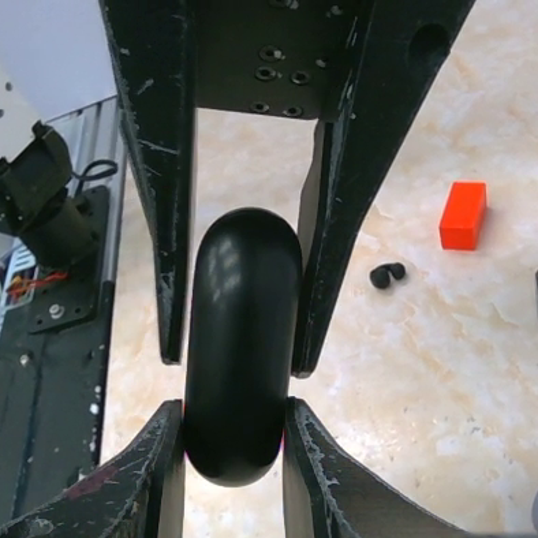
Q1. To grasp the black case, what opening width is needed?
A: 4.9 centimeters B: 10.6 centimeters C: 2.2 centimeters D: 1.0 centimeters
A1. C

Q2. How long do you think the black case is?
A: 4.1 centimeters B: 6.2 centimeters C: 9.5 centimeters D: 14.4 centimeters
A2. B

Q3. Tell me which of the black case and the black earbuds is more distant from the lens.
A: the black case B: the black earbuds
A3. B

